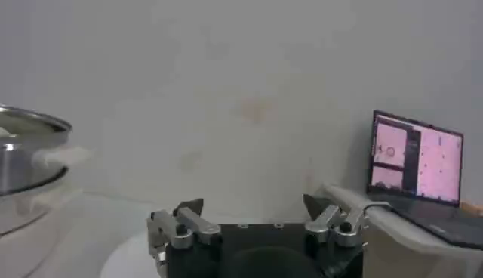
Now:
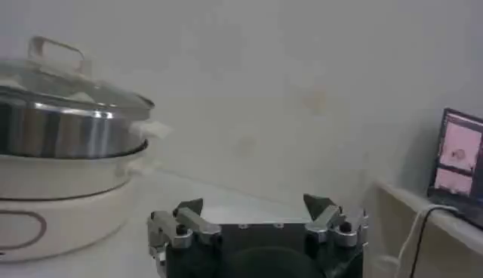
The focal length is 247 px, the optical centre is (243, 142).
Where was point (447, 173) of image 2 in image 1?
[381, 170]
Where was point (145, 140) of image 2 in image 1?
[64, 168]
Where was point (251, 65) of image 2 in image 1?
[188, 79]
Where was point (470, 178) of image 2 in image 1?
[401, 173]
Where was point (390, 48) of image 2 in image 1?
[321, 57]
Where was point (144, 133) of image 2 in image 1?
[51, 163]
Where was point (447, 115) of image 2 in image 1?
[377, 116]
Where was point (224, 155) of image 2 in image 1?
[168, 173]
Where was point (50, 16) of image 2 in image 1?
out of view
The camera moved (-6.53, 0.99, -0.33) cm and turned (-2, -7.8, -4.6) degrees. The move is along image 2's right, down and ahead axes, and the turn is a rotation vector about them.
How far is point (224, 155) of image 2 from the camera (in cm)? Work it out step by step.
Match in image 1: (168, 173)
Lens distortion: small
With the camera's turn undone = (168, 173) rotated by (2, 7.8, 4.6) degrees = (202, 159)
Parallax in x = 202 - 224 = -22 px
Pixels from centre = 202 - 243 = -41 px
Depth = (focal length · move right - pixels from centre · move ahead) / parallax = (247 · (-6.53) - (-41) · (-0.33)) / (-22) = (-1612.91 - 13.53) / (-22) = -1626.44 / (-22) = 73.9 cm
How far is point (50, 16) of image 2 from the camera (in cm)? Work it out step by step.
Match in image 1: out of view, so can't triangulate
Estimated depth ≈ 65.3 cm
